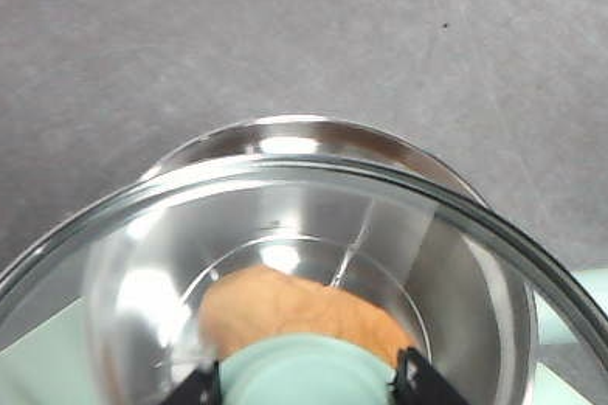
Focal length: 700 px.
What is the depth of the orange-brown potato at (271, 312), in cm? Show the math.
Physical span ≈ 5.4 cm
Edge pixels: (199, 310), (392, 317)
Span in pixels = √((392 - 199)² + (317 - 310)²) = 193 px
Distance = focal length · physical span / span in pixels = 700 · 5.4 / 193 = 19.6 cm
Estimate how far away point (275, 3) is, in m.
0.518
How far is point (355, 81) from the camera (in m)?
0.487
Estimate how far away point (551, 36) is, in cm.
53.3
